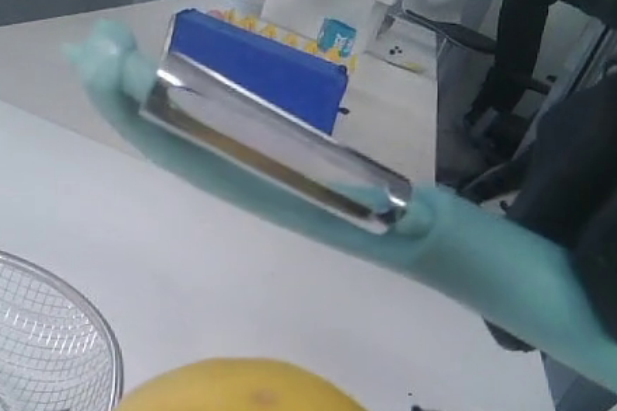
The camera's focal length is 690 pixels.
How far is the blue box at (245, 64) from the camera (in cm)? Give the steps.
Actual span: about 26.8 cm
Opposite edges: (172, 36), (340, 102)
Span in the image = sqrt((340 - 172)^2 + (102 - 36)^2) = 180 px
Distance from the camera = focal length * actual span / span in the image = 690 * 26.8 / 180 = 102.7 cm
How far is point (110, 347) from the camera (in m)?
0.353
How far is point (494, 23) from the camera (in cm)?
281.0
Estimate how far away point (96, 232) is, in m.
0.579
